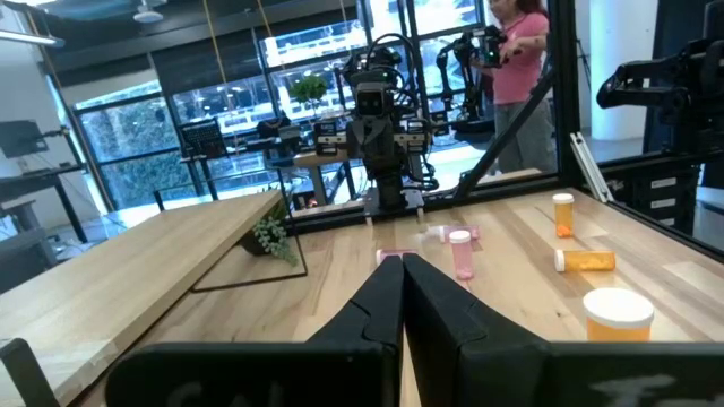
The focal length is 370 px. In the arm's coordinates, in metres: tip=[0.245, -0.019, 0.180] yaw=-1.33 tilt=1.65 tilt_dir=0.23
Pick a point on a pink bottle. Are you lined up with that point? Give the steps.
Pink bottle: pixel (460, 237)
Spot straight below the gripper: below the image
Offset right in the image ≈ 0.087 m
Offset up in the image ≈ 0.339 m
Image right, in the arm's axes = (cos(yaw), sin(yaw)) = (cos(-1.33), sin(-1.33)) = (0.238, -0.971)
Image up, in the arm's axes = (-sin(yaw), cos(yaw)) = (0.971, 0.238)
Move = offset right × image right + offset up × image up = 0.087 × (0.238, -0.971) + 0.339 × (0.971, 0.238) = (0.350, -0.004) m
Goal = tip + move = (0.245, -0.019) + (0.350, -0.004) = (0.595, -0.023) m
Distance to move = √(0.350² + (-0.004)²) = 0.350 m
Lined up (within 0.02 m)? 0.350 ≥ 0.02, so no
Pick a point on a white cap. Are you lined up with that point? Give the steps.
White cap: pixel (619, 309)
Spot straight below the gripper: below the image
Offset right in the image ≈ 0.160 m
Offset up in the image ≈ 0.143 m
Image right, in the arm's axes = (cos(yaw), sin(yaw)) = (cos(-1.33), sin(-1.33)) = (0.238, -0.971)
Image up, in the arm's axes = (-sin(yaw), cos(yaw)) = (0.971, 0.238)
Move = offset right × image right + offset up × image up = 0.160 × (0.238, -0.971) + 0.143 × (0.971, 0.238) = (0.177, -0.121) m
Goal = tip + move = (0.245, -0.019) + (0.177, -0.121) = (0.422, -0.140) m
Distance to move = √(0.177² + (-0.121)²) = 0.214 m
Lined up (within 0.02 m)? 0.214 ≥ 0.02, so no
